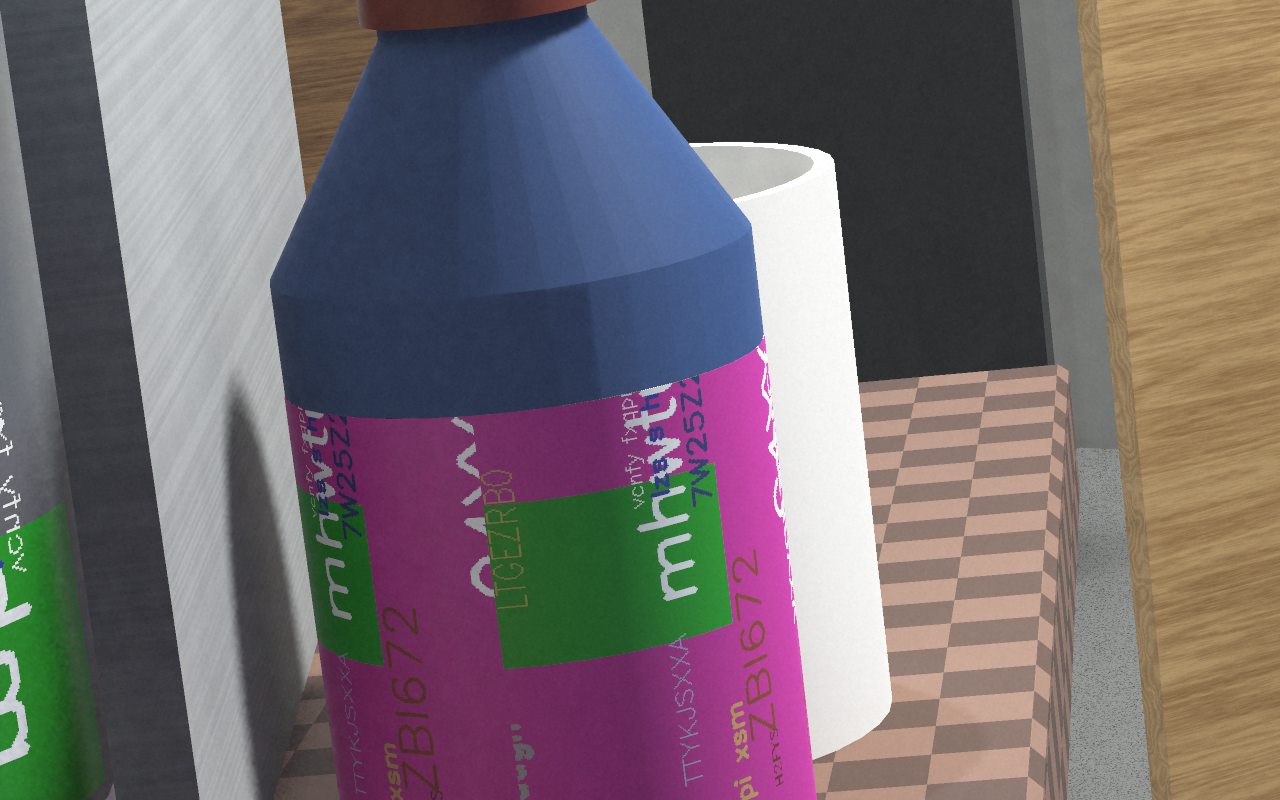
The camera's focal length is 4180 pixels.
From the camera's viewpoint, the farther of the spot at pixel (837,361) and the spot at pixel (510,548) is the spot at pixel (837,361).
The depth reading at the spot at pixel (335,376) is 50 cm.
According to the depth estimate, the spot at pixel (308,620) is 73 cm from the camera.
